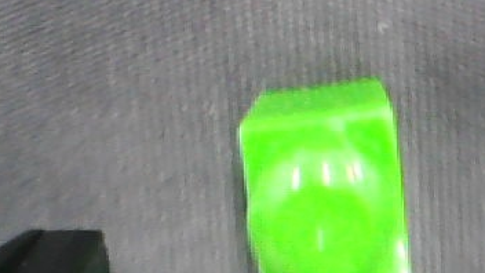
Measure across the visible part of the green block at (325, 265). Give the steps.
Physical size ≈ 2.9 cm
Edges: (261, 272), (409, 256)
Size in pixels = sqrt((409 - 261)^2 + (272 - 256)^2) = 149 px
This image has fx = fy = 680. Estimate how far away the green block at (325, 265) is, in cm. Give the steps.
Depth = focal length * physical size / size in pixels = 680 * 2.9 / 149 = 13.2 cm
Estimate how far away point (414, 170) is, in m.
0.160
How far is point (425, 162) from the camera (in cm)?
16.0
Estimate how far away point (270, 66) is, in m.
0.157
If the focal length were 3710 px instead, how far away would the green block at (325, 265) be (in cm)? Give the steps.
Depth = focal length * physical size / size in pixels = 3710 * 2.9 / 149 = 72.2 cm
